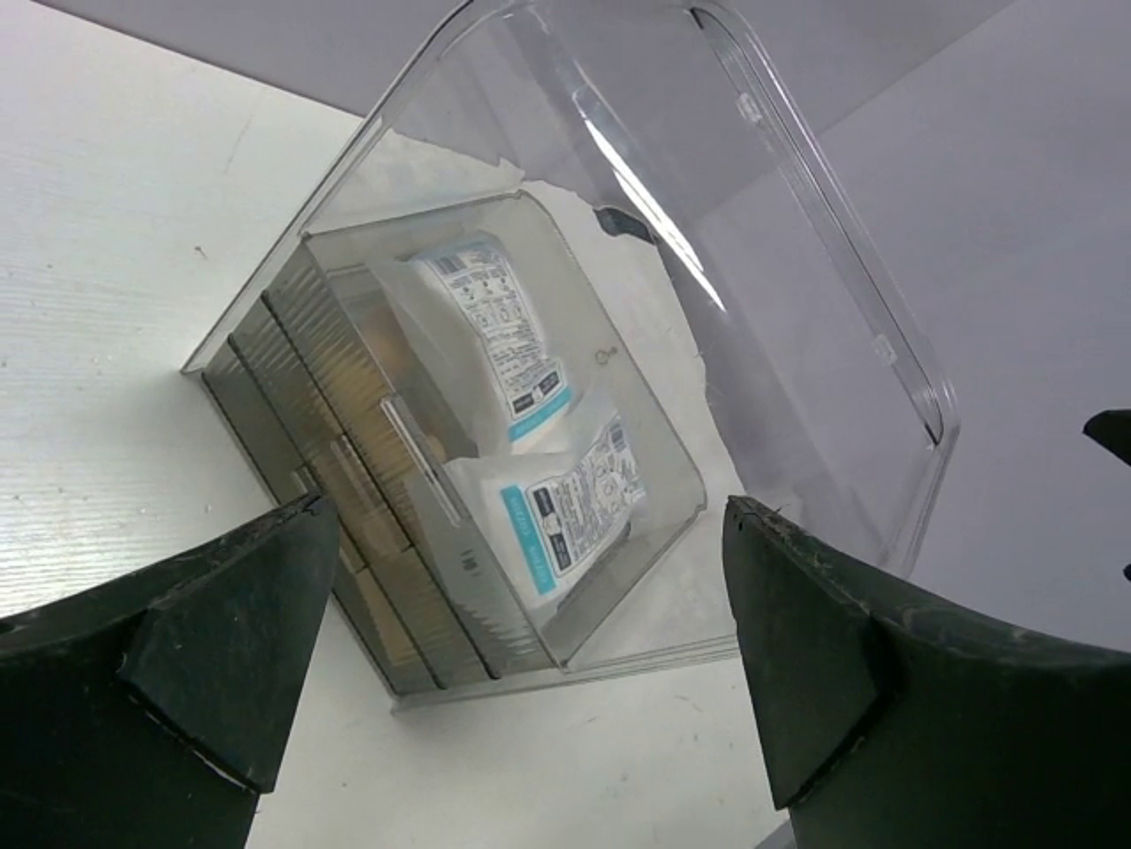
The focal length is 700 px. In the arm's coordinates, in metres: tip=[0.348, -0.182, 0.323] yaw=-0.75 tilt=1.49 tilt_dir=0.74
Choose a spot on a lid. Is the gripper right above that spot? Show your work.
Lid: pixel (642, 114)
Going straight down, the gripper lands at: (124, 713)
Offset right in the picture ~ 0.084 m
Offset up in the picture ~ 0.256 m
Picture right, in the arm's axes = (cos(yaw), sin(yaw)) = (cos(-0.75), sin(-0.75)) = (0.732, -0.682)
Picture up, in the arm's axes = (-sin(yaw), cos(yaw)) = (0.682, 0.732)
Move = offset right * picture right + offset up * picture up = 0.084 * (0.732, -0.682) + 0.256 * (0.682, 0.732) = (0.236, 0.130) m
Goal = tip + move = (0.348, -0.182) + (0.236, 0.130) = (0.584, -0.052) m
Length of the move = sqrt(0.236**2 + 0.130**2) = 0.269 m
Lined up (within 0.02 m)? 0.269 >= 0.02, so no
